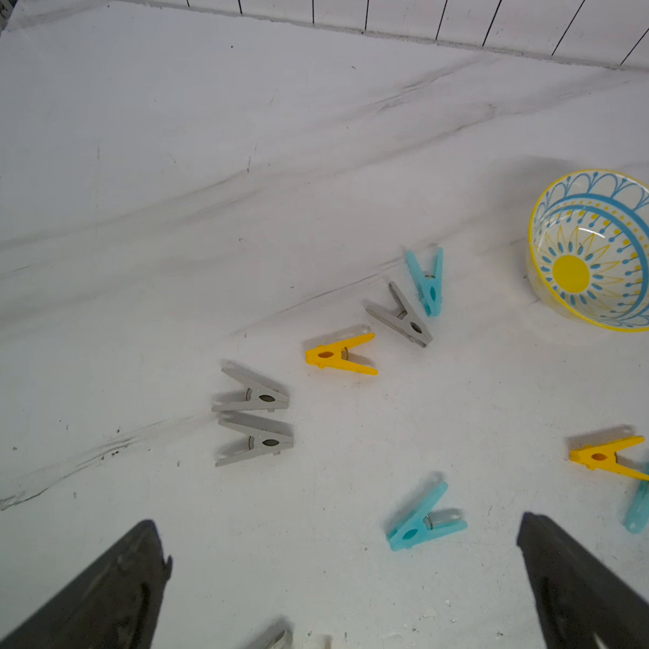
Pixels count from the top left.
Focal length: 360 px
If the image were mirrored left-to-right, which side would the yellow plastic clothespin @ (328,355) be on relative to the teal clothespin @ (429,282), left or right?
right
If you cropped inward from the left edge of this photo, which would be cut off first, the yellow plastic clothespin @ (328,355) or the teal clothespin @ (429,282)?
the yellow plastic clothespin
